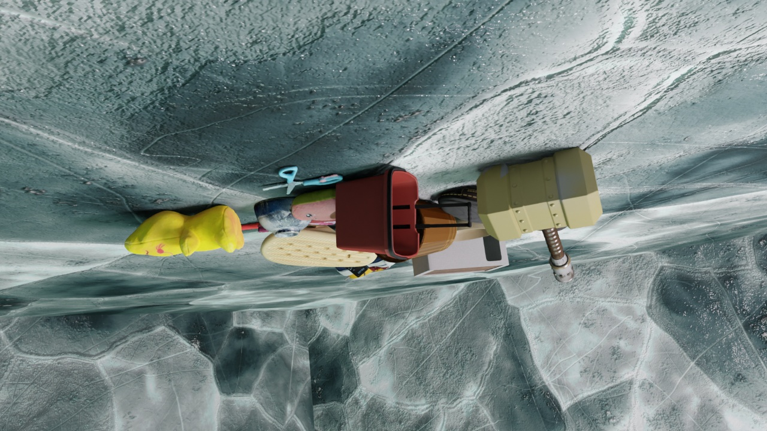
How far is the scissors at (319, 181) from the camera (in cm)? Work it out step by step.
Opposite edges: (264, 190), (334, 173)
Physical size across the view ≈ 11.6 cm
Size in pixels = √((334 − 264)² + (190 − 173)²) = 72 px
Focal length ≈ 550 px
Depth = focal length × physical size / size in pixels = 550 × 11.6 / 72 = 88.6 cm
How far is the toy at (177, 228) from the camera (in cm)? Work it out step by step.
Opposite edges: (126, 239), (242, 229)
Physical size across the view ≈ 21.1 cm
Size in pixels = √((242 − 126)² + (239 − 229)²) = 116 px
Depth = focal length × physical size / size in pixels = 550 × 21.1 / 116 = 100.0 cm
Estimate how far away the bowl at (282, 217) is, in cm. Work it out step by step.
Opposite edges: (257, 220), (309, 220)
Physical size across the view ≈ 9.9 cm
Size in pixels = 309 − 257 = 52 px
Depth = focal length × physical size / size in pixels = 550 × 9.9 / 52 = 104.7 cm
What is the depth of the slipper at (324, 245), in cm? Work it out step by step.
Opposite edges: (262, 254), (376, 254)
Physical size across the view ≈ 25.6 cm
Size in pixels = 376 − 262 = 114 px
Depth = focal length × physical size / size in pixels = 550 × 25.6 / 114 = 123.5 cm
